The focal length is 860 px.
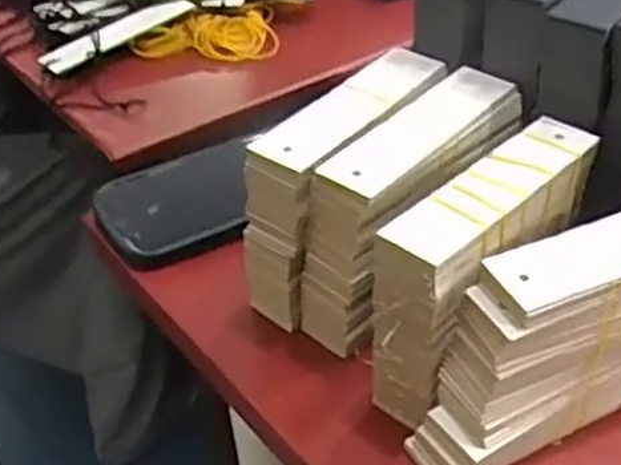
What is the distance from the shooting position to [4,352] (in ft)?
4.337

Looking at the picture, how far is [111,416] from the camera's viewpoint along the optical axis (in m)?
1.251

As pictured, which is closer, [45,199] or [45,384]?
[45,199]

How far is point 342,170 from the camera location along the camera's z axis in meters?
0.387

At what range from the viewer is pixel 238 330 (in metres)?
0.473

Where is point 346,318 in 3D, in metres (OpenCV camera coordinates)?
(0.018, 0.043, 0.424)

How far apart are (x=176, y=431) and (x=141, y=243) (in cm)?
81.8

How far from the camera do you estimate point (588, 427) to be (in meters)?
0.403

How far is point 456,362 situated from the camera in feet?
1.205

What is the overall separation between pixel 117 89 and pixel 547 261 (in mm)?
422

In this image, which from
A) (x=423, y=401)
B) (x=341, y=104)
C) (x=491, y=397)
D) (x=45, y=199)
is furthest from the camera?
(x=45, y=199)

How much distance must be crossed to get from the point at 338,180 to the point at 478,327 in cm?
9.0

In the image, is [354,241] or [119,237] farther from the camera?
[119,237]

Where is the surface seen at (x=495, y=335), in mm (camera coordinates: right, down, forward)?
(73, 41, 335)

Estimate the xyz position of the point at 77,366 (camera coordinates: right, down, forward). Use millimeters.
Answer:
(-331, 190, 1227)

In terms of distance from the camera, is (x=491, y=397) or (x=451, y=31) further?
(x=451, y=31)

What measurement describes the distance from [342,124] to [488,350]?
13.9cm

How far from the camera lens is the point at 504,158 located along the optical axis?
39.9 centimetres

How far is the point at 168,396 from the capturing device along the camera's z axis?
4.185 feet

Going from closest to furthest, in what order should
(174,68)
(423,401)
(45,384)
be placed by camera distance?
(423,401) → (174,68) → (45,384)

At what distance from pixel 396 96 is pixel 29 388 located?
105.1 cm

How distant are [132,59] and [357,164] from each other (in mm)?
367

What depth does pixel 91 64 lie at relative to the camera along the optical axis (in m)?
0.688
